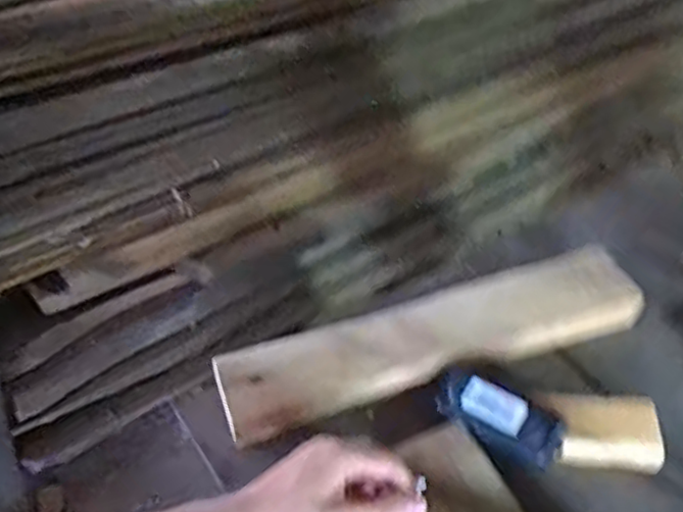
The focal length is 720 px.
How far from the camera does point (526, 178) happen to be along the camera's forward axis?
1741 mm

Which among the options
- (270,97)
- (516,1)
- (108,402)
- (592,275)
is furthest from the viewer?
(516,1)

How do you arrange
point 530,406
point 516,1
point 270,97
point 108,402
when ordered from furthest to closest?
point 516,1, point 270,97, point 108,402, point 530,406

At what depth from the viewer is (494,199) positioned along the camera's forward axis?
1.716 m

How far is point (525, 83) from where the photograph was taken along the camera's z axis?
1.789 metres

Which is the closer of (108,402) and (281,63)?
(108,402)

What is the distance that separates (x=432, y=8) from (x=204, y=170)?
0.652m

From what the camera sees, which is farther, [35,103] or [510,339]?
[35,103]

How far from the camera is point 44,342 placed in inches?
51.91

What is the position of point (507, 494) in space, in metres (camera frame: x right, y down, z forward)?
(0.129, 0.184, 0.550)

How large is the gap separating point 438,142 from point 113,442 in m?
0.949

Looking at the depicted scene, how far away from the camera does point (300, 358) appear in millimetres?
602

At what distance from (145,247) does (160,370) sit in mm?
237

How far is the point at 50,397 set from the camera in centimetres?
129.7

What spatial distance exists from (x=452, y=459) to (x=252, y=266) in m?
0.949

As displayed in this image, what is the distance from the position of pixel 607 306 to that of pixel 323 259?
0.938 metres

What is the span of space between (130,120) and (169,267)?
296 mm

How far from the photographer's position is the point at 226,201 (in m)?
1.434

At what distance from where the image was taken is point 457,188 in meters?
1.691

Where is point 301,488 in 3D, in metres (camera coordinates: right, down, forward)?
(-0.026, 0.150, 0.464)

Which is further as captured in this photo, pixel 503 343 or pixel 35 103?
pixel 35 103

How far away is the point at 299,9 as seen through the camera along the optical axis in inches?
59.21

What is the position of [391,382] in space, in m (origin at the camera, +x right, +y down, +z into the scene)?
(0.043, 0.108, 0.609)
